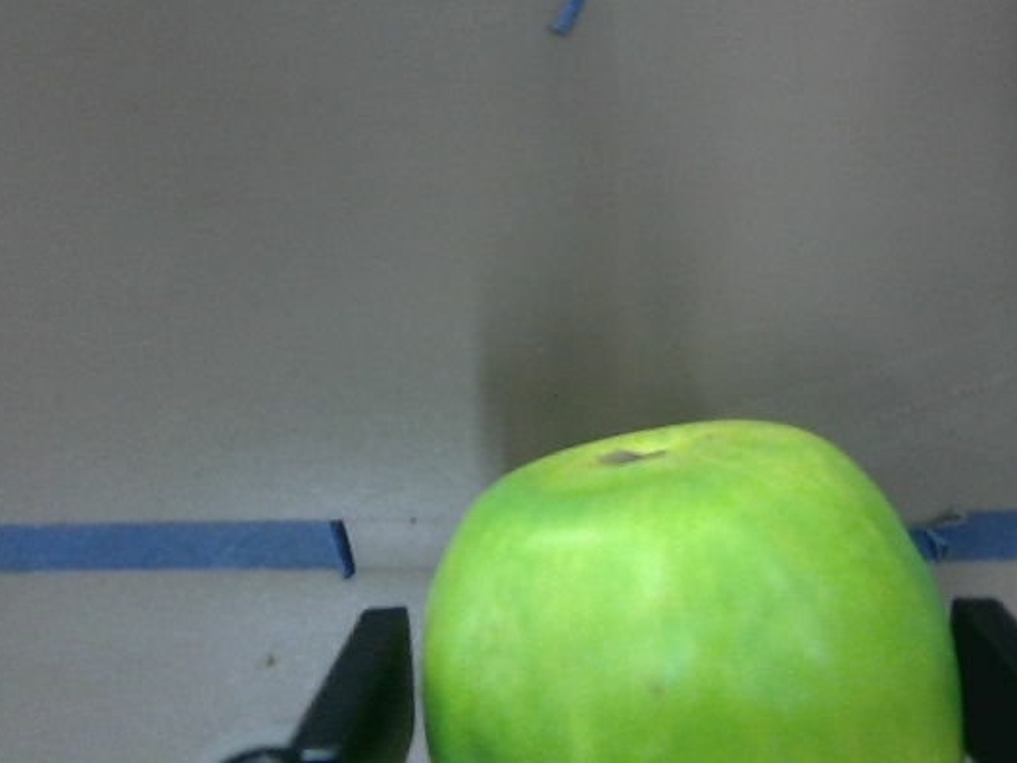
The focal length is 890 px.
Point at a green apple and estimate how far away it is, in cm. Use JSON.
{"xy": [691, 590], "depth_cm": 12.5}
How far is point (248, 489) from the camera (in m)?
0.184
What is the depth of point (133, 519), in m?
0.186
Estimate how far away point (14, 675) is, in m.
0.190
